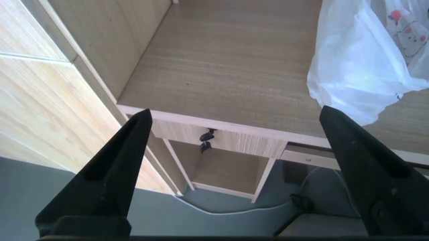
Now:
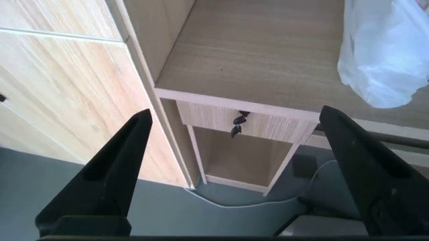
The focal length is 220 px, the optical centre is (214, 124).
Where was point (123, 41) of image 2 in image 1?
[70, 61]
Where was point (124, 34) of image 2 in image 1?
[70, 54]
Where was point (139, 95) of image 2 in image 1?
[101, 111]
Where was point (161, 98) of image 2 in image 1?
[127, 114]
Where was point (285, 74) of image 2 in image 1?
[253, 88]
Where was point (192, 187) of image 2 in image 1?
[180, 194]
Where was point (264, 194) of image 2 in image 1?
[252, 201]
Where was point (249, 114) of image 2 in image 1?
[216, 130]
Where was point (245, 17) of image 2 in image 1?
[217, 26]
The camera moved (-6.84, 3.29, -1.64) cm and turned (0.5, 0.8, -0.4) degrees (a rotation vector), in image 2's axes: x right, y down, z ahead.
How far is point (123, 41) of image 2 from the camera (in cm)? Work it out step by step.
In image 1: (70, 61)
Lens distortion: small
Without the rotation = (70, 61) rotated by (-0.5, -0.8, 0.4) degrees = (66, 61)
Shift in x = 66 - 123 = -57 px
Pixels from centre = 66 - 214 = -148 px
Depth = (focal length * move right - pixels from centre * move ahead) / shift = (220 * (-6.84) - (-148) * (-1.64)) / (-57) = (-1504.8 - 242.72) / (-57) = -1747.52 / (-57) = 30.7 cm
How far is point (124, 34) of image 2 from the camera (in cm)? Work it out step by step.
In image 1: (70, 54)
Lens distortion: small
Without the rotation = (70, 54) rotated by (-0.5, -0.8, 0.4) degrees = (66, 54)
Shift in x = 66 - 124 = -58 px
Pixels from centre = 66 - 214 = -148 px
Depth = (focal length * move right - pixels from centre * move ahead) / shift = (220 * (-6.84) - (-148) * (-1.64)) / (-58) = (-1504.8 - 242.72) / (-58) = -1747.52 / (-58) = 30.1 cm
